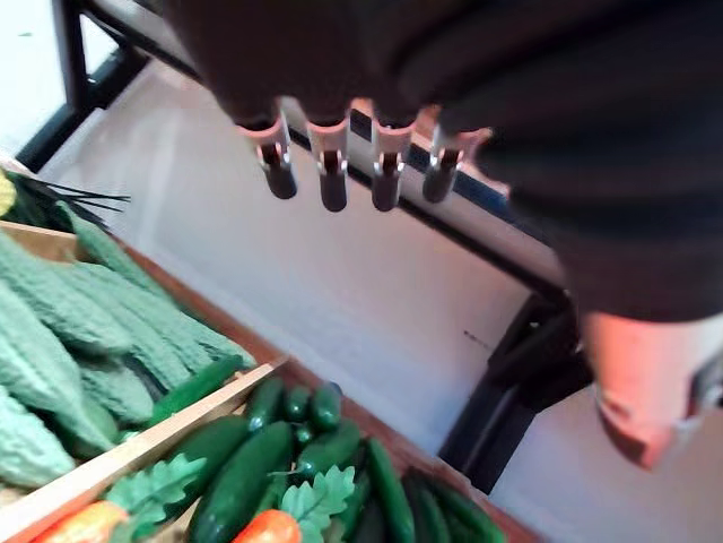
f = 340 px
How distant is the spot at pixel (704, 356) from the spot at pixel (272, 387)? Answer in millimetres. Leave out the unit. 470
Looking at this photo, what's the depth of the spot at pixel (253, 417)? Answer in millimetres. Leave out the unit. 404
Report the depth value at the spot at pixel (272, 387). Answer in millimetres. Leave out the unit. 479
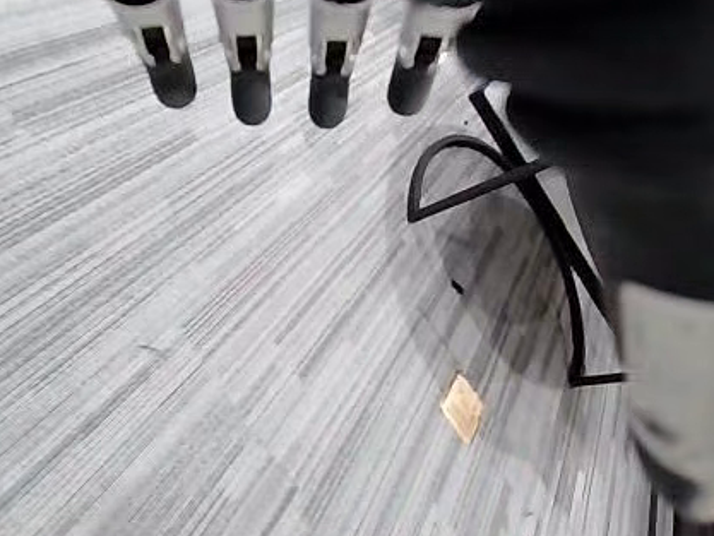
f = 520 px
How distant is the spot at pixel (36, 523) from the spot at pixel (110, 48)? Answer in millimetres. Leave out the unit. 578
Looking at this photo, what's the depth of the spot at pixel (497, 338)? Answer in millimetres. Leave out the unit. 1250
Report the depth value at the spot at pixel (358, 396). Answer in millimetres. Leave out the unit. 847
